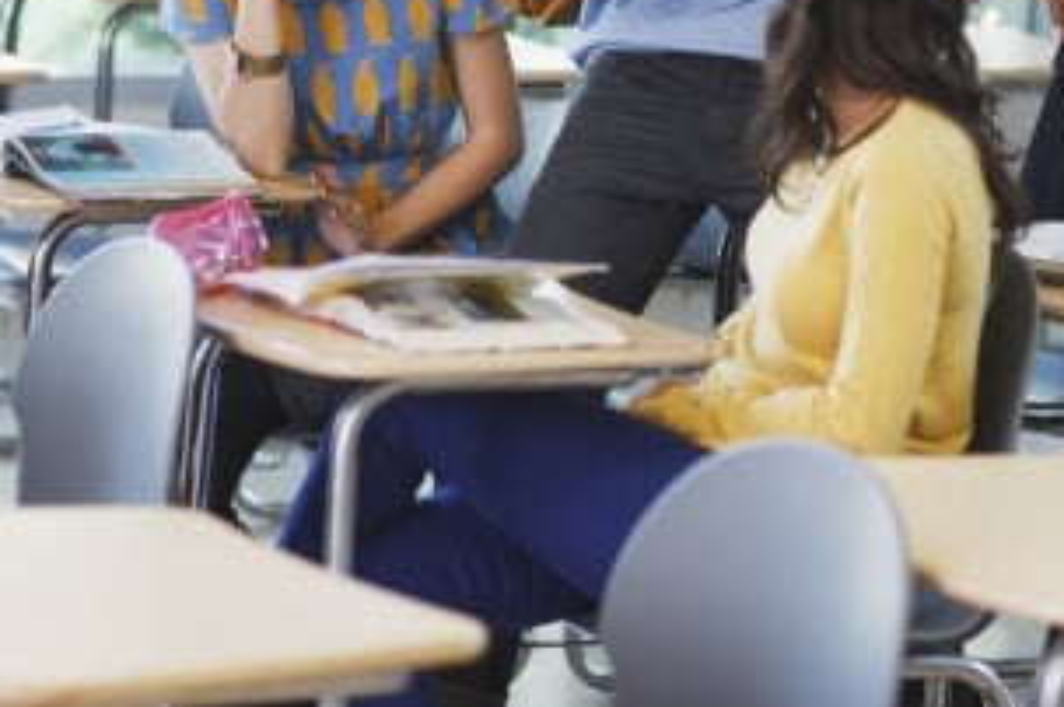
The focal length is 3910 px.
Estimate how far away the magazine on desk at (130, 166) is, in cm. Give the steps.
Opposite edges: (5, 160), (239, 162)
Physical size ≈ 29.2 cm
Size in the image = √((239 − 5)² + (162 − 160)²) = 234 px
Distance = focal length × physical size ÷ size in the image = 3910 × 29.2 ÷ 234 = 487.9 cm
